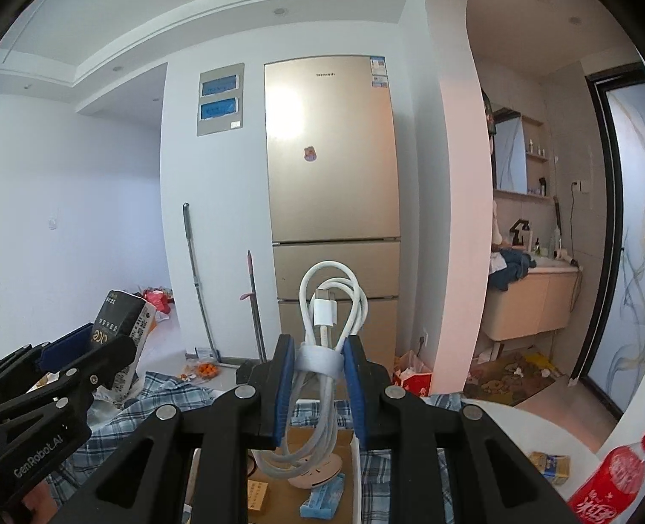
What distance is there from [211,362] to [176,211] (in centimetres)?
112.6

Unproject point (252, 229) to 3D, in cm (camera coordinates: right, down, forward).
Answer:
(-42.8, -20.1, 156.9)

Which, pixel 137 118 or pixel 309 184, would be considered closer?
pixel 309 184

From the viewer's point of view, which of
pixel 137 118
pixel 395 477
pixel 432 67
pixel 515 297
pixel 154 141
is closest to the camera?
pixel 395 477

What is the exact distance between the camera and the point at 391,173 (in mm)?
978

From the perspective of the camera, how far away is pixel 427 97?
1.122 m

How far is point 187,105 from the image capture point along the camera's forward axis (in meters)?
1.398

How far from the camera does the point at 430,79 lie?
1.015 m

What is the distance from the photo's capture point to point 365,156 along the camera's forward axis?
3.177 ft

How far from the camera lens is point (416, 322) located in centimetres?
159.3

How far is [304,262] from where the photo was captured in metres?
1.070

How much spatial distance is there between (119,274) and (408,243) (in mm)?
3047

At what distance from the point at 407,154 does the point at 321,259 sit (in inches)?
36.45

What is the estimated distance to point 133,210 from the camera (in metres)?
2.626

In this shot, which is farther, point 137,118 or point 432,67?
point 137,118

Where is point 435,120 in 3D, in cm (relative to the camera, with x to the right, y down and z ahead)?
(56.7, -71.4, 108.6)

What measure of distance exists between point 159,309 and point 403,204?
2.685m

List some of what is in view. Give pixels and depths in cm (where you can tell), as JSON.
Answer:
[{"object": "small yellow pack", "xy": [548, 463]}, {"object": "gold fridge", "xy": [333, 182], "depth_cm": 99.6}, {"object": "red bottle", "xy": [610, 485]}, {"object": "blue plaid cloth", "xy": [171, 395], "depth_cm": 42.4}, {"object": "coiled white cable", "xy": [331, 314]}, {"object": "box", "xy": [355, 472], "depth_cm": 26.8}]
